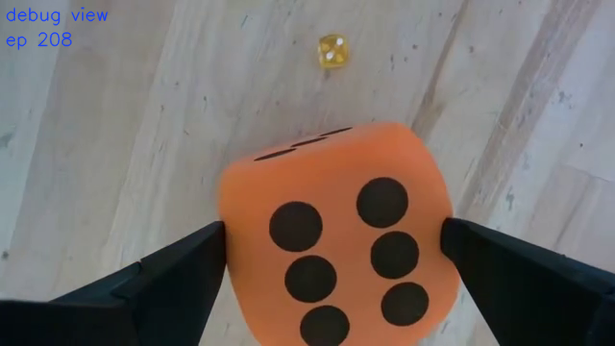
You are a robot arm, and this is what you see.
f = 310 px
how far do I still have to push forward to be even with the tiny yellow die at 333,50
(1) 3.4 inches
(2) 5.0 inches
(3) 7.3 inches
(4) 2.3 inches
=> (4)
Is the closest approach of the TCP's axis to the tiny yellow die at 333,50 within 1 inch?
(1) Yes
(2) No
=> (2)
